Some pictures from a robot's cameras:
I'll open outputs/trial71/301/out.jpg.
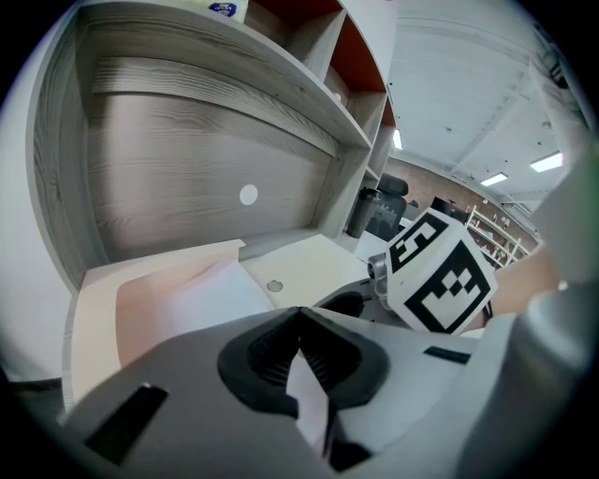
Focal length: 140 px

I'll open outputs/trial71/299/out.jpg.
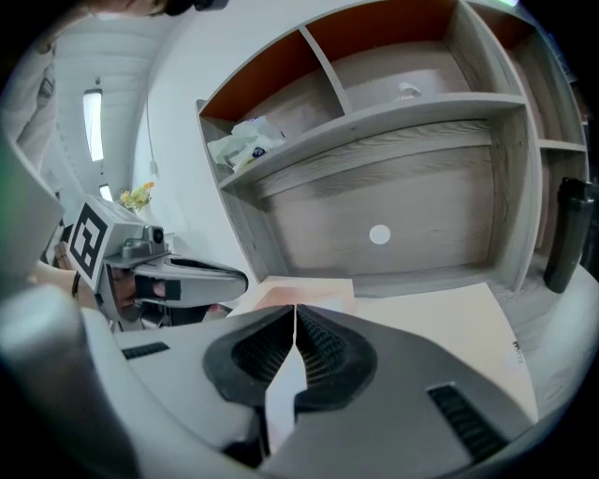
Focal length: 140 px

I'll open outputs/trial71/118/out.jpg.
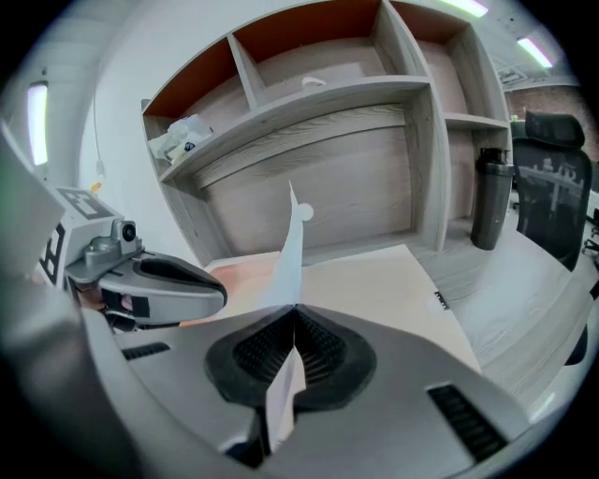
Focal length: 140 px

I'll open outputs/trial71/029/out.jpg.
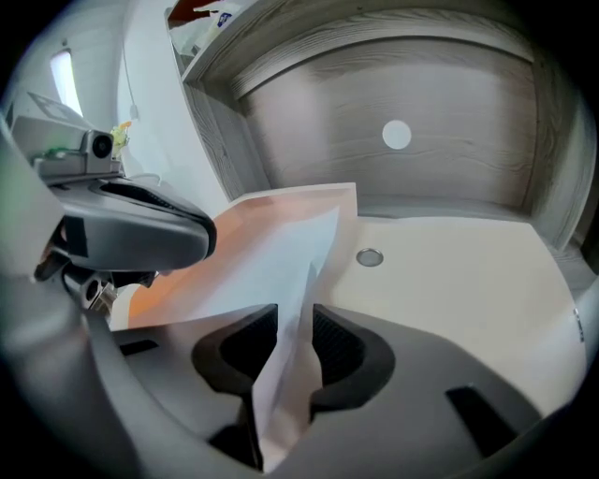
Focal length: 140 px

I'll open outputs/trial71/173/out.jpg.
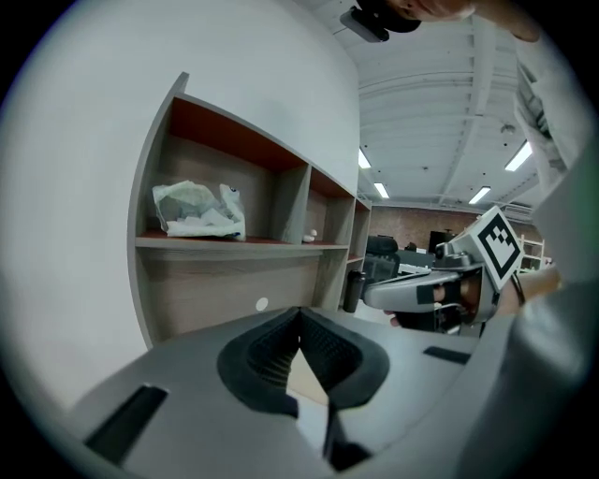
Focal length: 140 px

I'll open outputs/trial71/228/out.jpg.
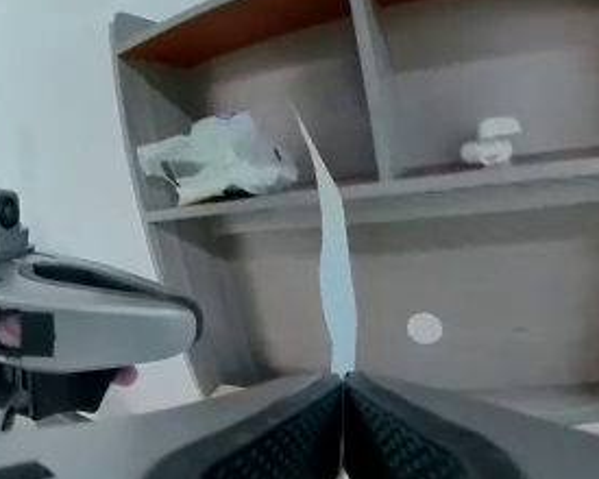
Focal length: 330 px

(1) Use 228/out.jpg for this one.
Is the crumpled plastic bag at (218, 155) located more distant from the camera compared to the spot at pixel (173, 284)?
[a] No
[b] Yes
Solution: a
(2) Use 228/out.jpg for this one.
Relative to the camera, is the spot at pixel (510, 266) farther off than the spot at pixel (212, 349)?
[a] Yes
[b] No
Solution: b
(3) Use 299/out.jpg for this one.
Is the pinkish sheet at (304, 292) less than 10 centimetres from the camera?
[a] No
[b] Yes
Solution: a
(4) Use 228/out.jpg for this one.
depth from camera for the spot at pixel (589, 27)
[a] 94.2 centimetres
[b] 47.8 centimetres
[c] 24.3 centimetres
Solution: c
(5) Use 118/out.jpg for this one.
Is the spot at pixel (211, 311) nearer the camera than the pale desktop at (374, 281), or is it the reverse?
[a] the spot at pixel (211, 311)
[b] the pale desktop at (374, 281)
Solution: a
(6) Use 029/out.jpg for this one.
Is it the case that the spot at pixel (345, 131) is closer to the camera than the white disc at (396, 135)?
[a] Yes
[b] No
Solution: b
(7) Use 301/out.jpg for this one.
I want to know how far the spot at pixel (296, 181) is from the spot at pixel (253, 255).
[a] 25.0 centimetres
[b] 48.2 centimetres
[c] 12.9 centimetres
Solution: a
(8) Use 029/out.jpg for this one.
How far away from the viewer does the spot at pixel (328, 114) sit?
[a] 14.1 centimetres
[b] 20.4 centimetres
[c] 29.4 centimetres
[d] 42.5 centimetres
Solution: b
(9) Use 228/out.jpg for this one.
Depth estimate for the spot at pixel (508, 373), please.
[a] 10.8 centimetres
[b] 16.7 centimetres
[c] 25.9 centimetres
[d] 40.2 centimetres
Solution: d
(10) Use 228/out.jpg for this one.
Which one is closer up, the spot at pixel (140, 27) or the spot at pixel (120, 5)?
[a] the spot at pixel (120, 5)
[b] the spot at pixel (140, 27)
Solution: b
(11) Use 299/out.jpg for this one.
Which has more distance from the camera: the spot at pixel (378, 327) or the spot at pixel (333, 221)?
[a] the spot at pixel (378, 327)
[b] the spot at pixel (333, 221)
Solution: b
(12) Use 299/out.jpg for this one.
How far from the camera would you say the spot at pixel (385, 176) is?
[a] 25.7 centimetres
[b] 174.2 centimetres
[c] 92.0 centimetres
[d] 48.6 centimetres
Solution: a
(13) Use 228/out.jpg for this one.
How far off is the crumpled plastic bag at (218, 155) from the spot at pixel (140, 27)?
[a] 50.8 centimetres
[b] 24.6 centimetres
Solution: b
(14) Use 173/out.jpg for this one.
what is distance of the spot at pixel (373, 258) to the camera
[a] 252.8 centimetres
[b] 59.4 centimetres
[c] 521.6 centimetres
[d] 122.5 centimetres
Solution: d
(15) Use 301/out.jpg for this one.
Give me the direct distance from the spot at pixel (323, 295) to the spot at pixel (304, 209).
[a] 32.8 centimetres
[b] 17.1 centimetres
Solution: a
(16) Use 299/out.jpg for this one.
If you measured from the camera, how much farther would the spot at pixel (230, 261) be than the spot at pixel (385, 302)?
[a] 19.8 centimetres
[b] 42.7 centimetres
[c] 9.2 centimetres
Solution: b
